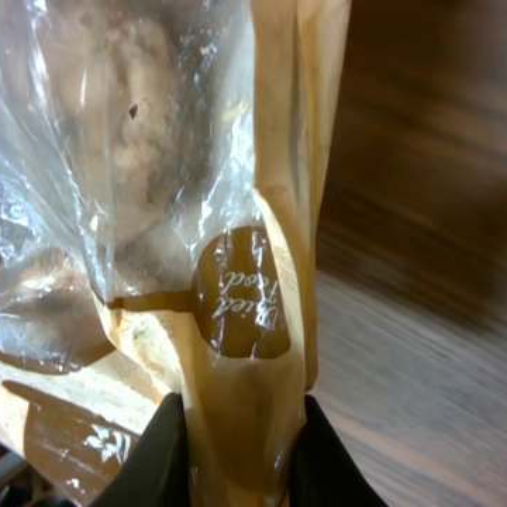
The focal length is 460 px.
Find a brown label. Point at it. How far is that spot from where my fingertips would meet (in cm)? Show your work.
Where the fingertips would meet: at (247, 419), depth: about 9.5 cm
Brown label: at (238, 310), depth: about 8.5 cm
Forward = object depth - fingertip depth = 8.5 - 9.5 = -1.0 cm
Right of the fingertips: about -0.2 cm
Down from the fingertips: about -2.4 cm
Straight-line distance = sqrt(forward^2 + right^2 + down^2) = sqrt((-1.0)^2 + (-0.2)^2 + (-2.4)^2) = 2.6 cm
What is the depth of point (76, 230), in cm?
11.7
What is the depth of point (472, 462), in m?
0.164
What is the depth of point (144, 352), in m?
0.103
